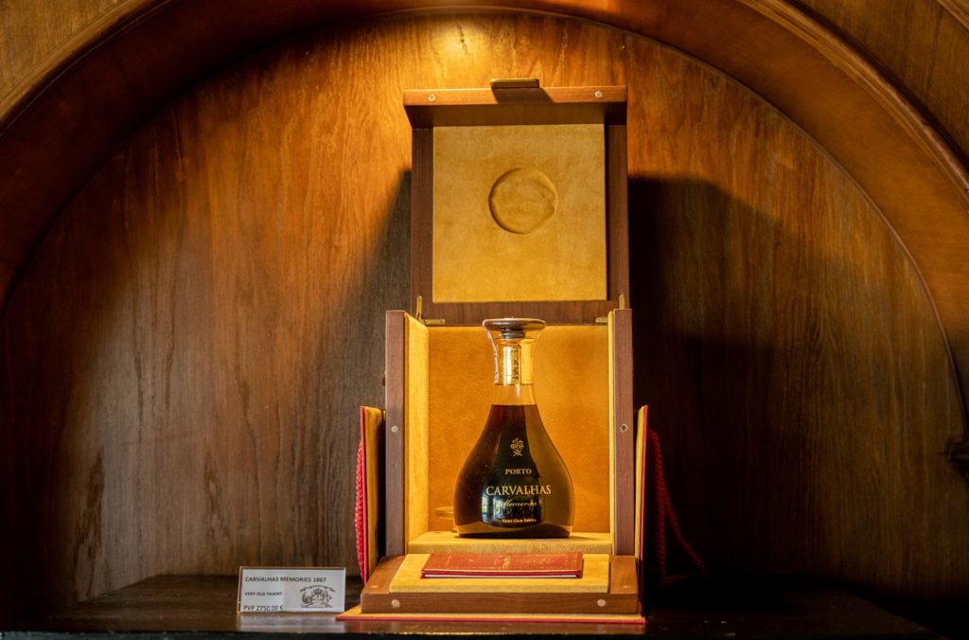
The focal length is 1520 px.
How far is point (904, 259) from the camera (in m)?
1.779
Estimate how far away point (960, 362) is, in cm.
174.6
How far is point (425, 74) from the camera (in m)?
1.828
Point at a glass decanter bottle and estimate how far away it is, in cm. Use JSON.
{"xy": [515, 452], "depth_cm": 156.7}
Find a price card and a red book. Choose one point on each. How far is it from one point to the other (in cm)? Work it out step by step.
Price card: pixel (290, 590), depth ≈ 145.1 cm
Red book: pixel (503, 566), depth ≈ 143.2 cm
Offset in the image plane ≈ 20.4 cm
Depth offset = 145.1 − 143.2 = 1.9 cm
Distance = √(offset in the image plane² + depth offset²) = √(20.4² + 1.9²) = 20.5 cm
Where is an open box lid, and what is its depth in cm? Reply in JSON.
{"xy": [519, 202], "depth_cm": 168.3}
